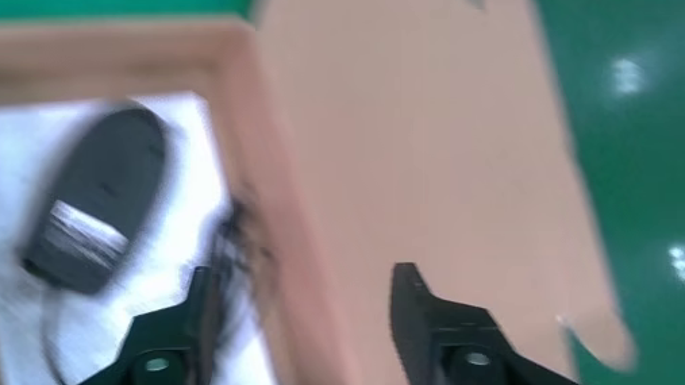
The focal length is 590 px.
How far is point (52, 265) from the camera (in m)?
0.29
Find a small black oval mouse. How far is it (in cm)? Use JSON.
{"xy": [96, 204], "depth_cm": 30.8}
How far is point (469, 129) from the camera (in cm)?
39.4
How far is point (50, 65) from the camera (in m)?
0.31
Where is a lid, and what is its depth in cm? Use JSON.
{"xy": [411, 72], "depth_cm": 38.3}
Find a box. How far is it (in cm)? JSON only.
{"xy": [391, 133], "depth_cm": 37.2}
